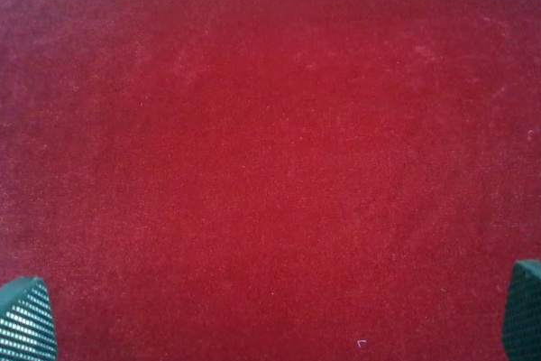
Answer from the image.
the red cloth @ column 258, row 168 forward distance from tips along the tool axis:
303 mm
